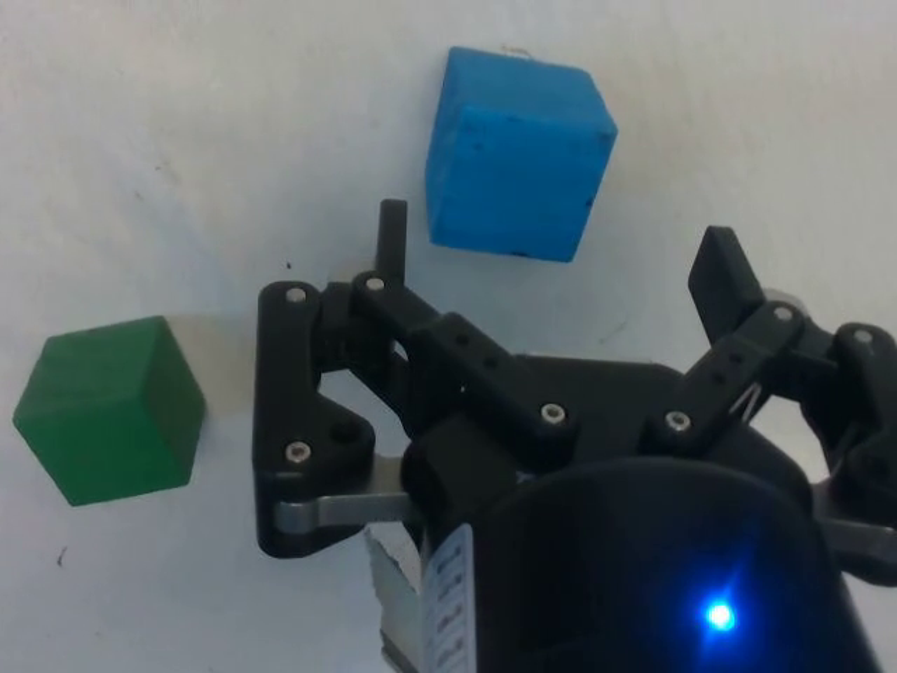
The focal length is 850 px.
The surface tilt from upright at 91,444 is 89°.
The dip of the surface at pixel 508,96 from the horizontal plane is 89°.
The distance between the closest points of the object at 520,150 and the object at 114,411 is 12.3 cm.
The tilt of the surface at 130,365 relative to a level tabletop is 88°.
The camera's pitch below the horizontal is 52°.
